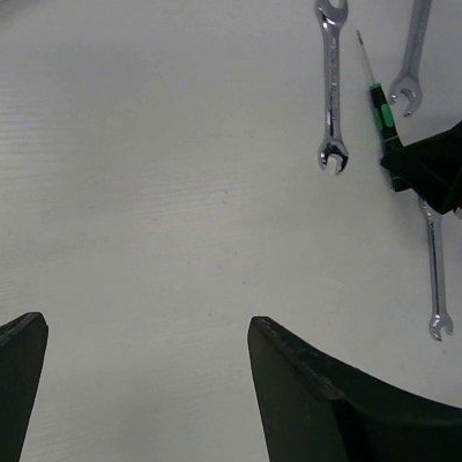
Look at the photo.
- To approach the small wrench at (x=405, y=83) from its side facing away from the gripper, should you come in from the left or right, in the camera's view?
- right
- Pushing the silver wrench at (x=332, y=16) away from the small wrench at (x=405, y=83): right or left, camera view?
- left
